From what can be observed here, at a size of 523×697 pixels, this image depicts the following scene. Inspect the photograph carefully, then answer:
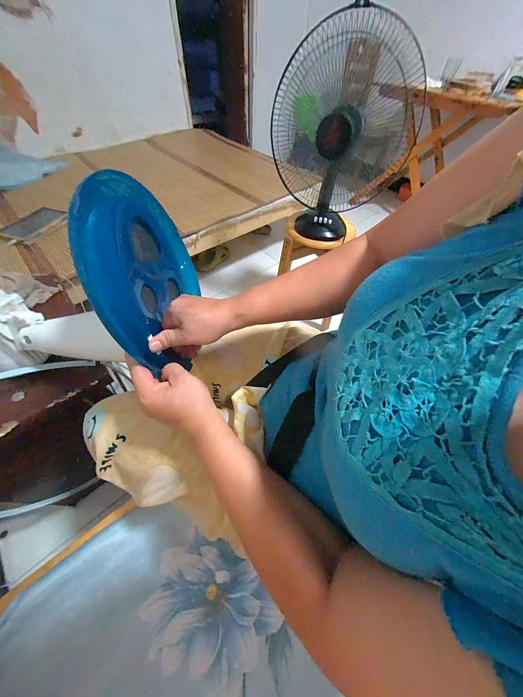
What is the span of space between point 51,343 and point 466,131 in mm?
2498

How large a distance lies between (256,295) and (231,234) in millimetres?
939

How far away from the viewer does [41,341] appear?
1.200ft

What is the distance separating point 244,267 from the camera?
1.40 metres

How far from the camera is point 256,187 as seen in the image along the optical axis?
119.7 cm

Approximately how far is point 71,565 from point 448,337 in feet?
1.86

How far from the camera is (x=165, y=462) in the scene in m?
0.31

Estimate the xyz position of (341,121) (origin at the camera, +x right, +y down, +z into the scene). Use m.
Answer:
(0.215, -0.611, 0.626)

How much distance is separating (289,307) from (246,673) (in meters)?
0.50

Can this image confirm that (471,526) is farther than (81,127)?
No

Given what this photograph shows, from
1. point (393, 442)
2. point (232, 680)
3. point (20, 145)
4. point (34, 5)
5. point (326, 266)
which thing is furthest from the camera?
point (20, 145)

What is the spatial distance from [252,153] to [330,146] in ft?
3.16

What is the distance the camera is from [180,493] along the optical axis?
11.66 inches

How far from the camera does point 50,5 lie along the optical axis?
1.11 meters

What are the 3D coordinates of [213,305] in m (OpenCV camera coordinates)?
(-0.061, -0.054, 0.294)

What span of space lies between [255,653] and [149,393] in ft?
1.31

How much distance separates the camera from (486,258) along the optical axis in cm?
13.8

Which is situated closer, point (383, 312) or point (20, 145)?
point (383, 312)

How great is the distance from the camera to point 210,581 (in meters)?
0.36

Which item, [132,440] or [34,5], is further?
[34,5]

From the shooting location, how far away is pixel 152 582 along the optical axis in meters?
0.35

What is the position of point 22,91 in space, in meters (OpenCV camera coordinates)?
(-1.182, -1.275, 1.148)

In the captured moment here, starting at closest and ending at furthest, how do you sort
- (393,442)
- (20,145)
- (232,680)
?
1. (393,442)
2. (232,680)
3. (20,145)
